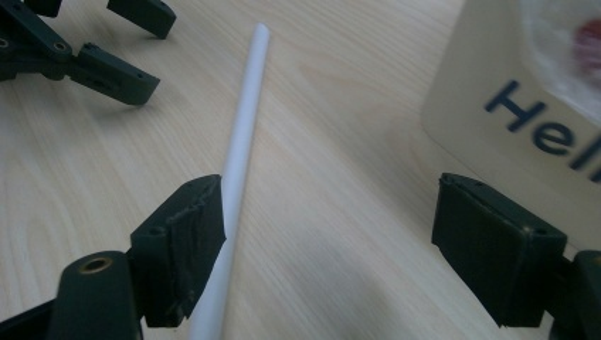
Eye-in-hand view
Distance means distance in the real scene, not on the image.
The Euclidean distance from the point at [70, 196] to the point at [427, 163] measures 7.8 in.
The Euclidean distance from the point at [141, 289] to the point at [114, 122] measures 6.4 in.
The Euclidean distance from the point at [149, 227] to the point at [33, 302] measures 4.8 in.
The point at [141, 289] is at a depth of 2.6 in.
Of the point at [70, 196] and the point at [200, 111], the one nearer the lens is the point at [70, 196].
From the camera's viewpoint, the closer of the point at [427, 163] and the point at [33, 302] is the point at [33, 302].
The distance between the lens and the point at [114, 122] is 7.6 in.
